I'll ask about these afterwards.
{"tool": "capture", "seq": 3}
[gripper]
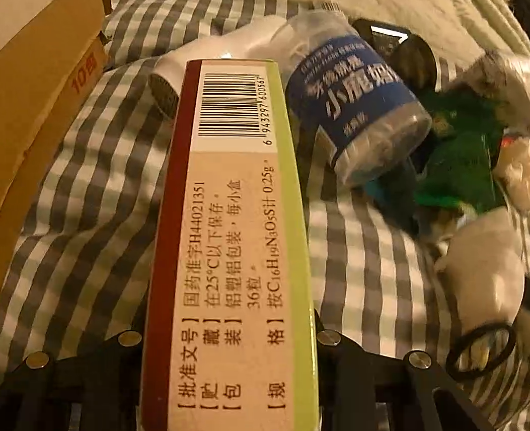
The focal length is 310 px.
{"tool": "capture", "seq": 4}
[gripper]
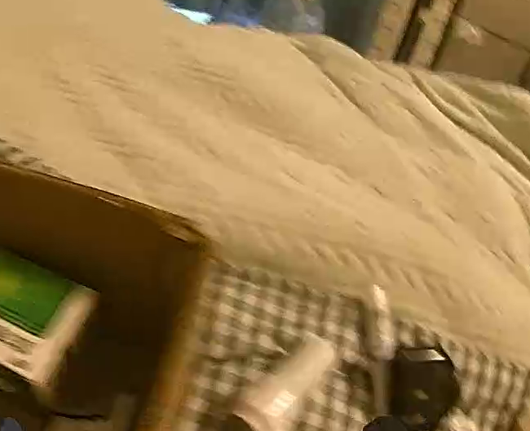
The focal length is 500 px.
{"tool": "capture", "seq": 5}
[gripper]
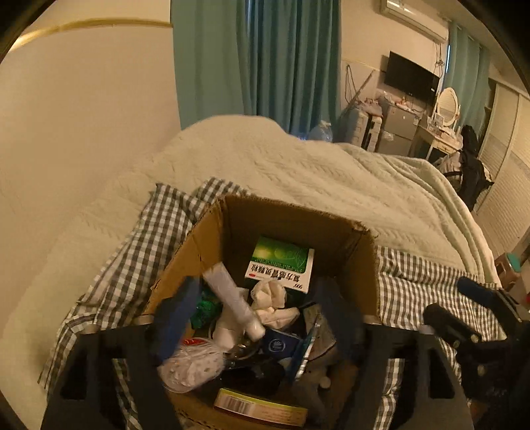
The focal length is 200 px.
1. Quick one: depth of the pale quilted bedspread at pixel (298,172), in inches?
The pale quilted bedspread at pixel (298,172) sits about 21.8 in away.
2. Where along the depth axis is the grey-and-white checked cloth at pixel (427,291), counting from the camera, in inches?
Close to 13.2 in.
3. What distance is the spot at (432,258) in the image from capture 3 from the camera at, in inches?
I'd estimate 6.4 in.
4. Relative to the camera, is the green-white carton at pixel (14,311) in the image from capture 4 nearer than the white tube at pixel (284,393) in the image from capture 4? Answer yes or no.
yes
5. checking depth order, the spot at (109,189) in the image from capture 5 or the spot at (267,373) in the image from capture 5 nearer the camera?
The spot at (267,373) in the image from capture 5, by the look of it.
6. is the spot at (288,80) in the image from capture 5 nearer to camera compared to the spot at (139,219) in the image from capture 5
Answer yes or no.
no
